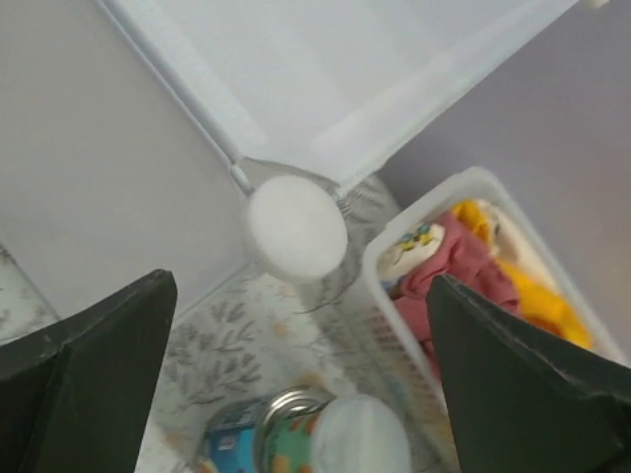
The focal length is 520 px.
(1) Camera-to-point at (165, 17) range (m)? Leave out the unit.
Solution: 0.169
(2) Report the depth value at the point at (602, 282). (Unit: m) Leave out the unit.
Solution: 0.599
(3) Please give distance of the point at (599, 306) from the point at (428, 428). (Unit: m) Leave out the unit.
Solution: 0.267
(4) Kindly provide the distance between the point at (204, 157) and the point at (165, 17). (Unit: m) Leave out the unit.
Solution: 0.049
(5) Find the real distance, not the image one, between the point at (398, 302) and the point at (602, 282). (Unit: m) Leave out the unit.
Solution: 0.292
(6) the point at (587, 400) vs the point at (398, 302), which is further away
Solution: point at (398, 302)
